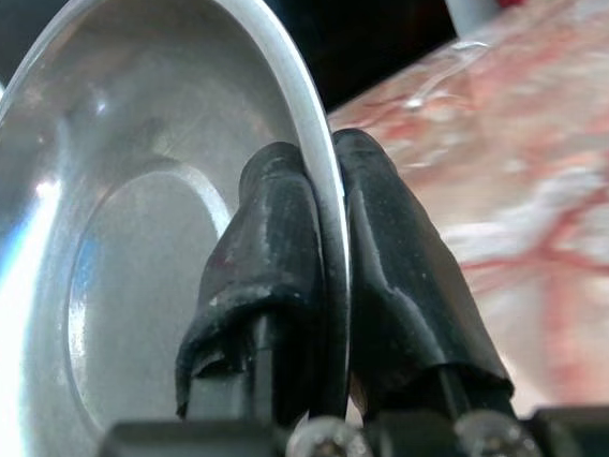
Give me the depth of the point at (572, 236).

26.1 cm.

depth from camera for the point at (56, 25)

14.9 cm.

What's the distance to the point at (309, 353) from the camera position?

6.2 cm.

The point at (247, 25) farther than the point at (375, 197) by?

2.1 cm.

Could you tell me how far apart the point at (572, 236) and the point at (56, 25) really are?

28.5 cm.

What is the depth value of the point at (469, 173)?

38.5 cm.

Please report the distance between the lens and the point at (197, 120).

13.5 cm.

